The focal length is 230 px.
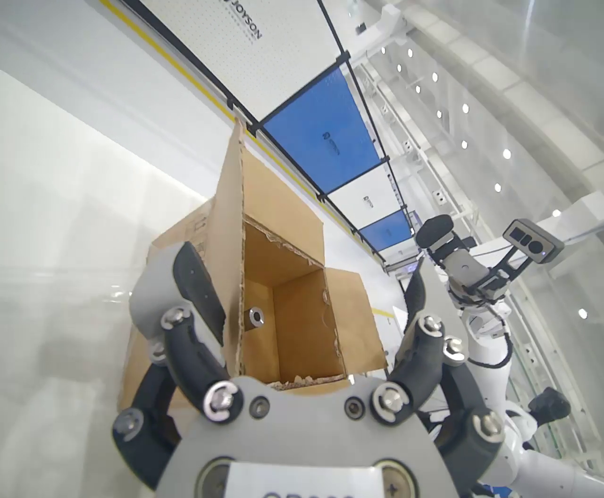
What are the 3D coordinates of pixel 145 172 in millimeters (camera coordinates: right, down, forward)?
(-300, -142, 404)

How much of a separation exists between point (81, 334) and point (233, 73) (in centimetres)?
233.2

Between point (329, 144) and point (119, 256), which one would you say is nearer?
point (119, 256)

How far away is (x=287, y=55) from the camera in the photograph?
1.849 meters

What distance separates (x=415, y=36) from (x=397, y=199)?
4.830 metres

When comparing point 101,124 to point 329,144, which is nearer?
point 101,124

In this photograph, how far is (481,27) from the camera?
12.762ft

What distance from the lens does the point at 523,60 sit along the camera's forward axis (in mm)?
3499

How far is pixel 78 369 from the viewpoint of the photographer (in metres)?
0.232

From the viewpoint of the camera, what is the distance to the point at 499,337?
36.3cm

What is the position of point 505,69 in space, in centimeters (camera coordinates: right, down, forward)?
(389.7, -353.8, 396.1)

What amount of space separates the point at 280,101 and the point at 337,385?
2473 millimetres

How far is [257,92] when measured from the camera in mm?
2057

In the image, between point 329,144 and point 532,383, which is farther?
point 532,383

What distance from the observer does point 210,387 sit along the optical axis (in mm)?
65

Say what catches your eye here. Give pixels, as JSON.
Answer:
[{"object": "ring", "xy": [255, 317]}]

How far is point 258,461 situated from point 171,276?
6.6 centimetres

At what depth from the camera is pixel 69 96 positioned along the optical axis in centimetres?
91.7
